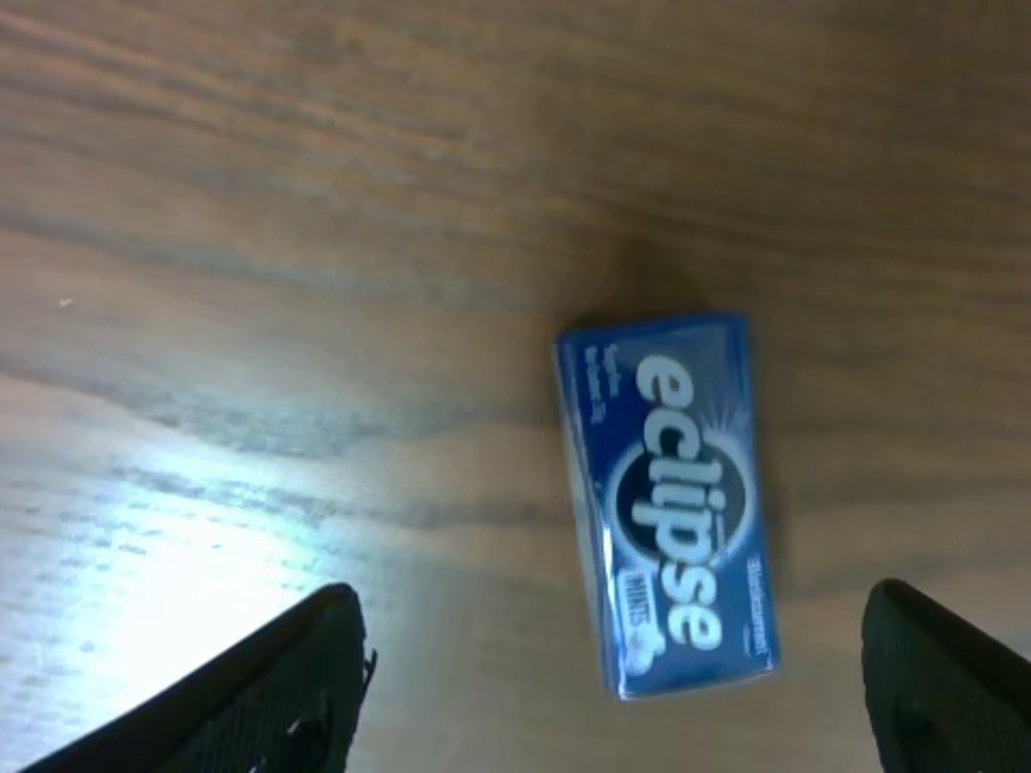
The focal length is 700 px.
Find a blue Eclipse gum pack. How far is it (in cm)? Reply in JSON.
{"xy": [649, 376], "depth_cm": 13.7}
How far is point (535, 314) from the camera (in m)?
0.155
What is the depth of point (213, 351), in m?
0.148
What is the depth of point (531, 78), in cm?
14.8
